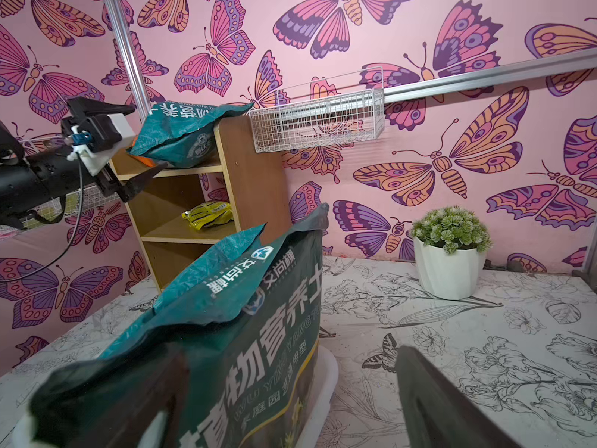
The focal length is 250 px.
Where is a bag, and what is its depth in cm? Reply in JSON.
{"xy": [176, 137], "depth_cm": 42.5}
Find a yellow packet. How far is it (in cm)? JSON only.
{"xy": [211, 213], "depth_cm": 60.9}
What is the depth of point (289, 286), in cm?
20.2
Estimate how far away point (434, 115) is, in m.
0.579
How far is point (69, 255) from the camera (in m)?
0.696
